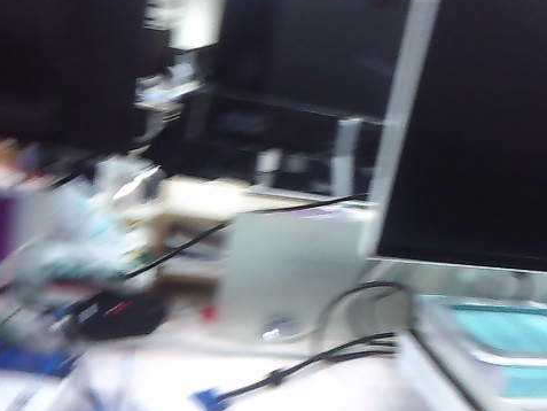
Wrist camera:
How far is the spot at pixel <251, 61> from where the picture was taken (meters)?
0.803 m
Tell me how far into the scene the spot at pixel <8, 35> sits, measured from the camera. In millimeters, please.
444 mm
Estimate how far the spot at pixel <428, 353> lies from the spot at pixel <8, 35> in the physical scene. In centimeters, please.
53.4 cm
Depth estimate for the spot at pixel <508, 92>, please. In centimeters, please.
46.8 cm
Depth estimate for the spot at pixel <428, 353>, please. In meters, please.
0.606 m
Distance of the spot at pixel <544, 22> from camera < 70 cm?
Yes
